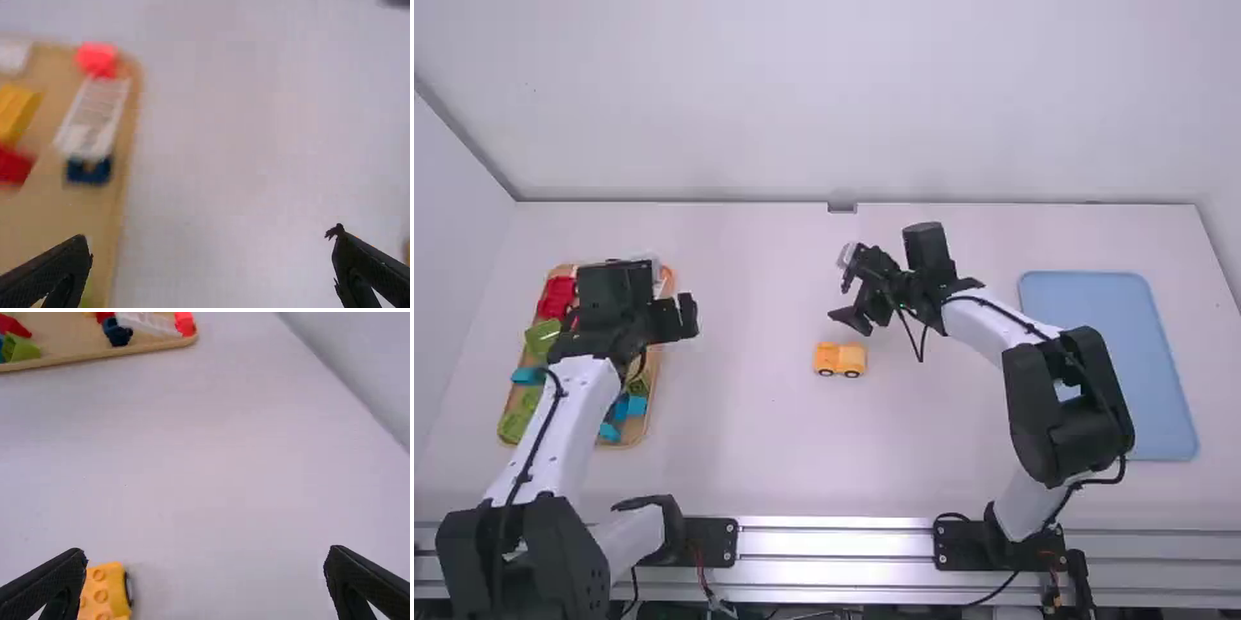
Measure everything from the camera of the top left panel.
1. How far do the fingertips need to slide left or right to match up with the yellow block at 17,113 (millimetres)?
182 mm to the left.
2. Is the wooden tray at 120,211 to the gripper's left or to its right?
Left.
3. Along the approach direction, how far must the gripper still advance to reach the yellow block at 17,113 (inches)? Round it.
6 in.
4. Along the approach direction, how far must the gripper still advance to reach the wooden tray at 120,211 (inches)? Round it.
5 in.
